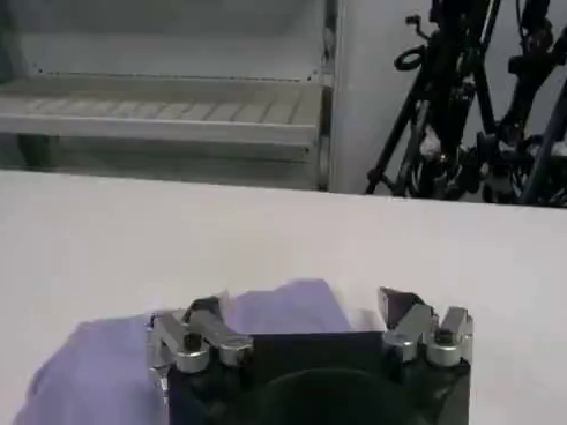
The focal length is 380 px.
Is the spot at (225, 375) more remote from the camera than the spot at (77, 155)? (Y/N)
N
dist the spot at (366, 389) to the spot at (319, 20)?
1.001 meters
Range to the spot at (366, 389)?
0.114 meters
How far do you reckon the spot at (388, 148) is from the spot at (77, 155)?
0.948 meters
Report the depth value at the spot at (164, 159).
1.184 meters
Estimate how far from the lens the spot at (319, 20) is.
0.958 meters
quick check: the spot at (388, 148) or the spot at (557, 300) closer to cam?
the spot at (557, 300)
